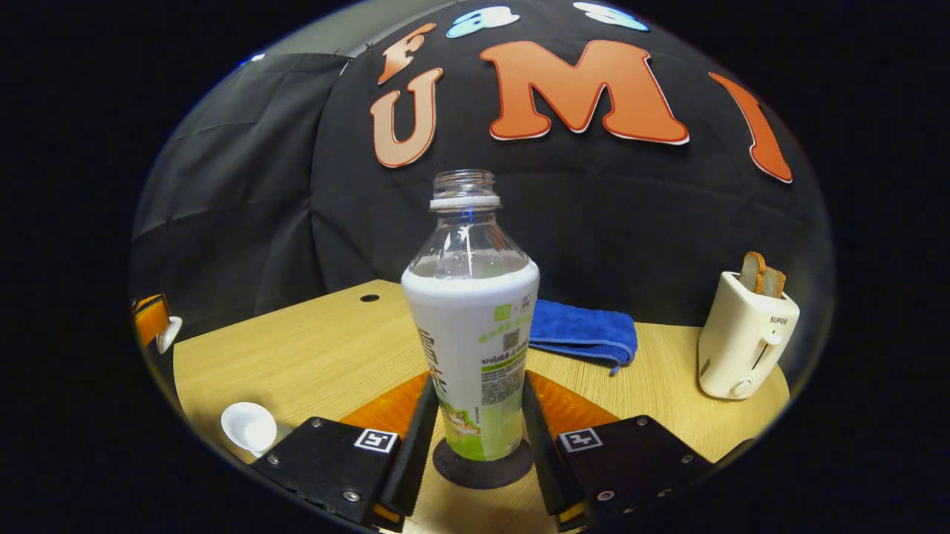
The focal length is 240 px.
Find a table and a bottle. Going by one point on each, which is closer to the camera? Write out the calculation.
Table: pixel (312, 348), depth ≈ 33.4 cm
Bottle: pixel (473, 334), depth ≈ 8.1 cm
Depths: 8.1 < 33.4
Answer: bottle
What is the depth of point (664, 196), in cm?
25.7
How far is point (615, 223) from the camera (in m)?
0.32
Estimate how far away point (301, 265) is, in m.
0.74
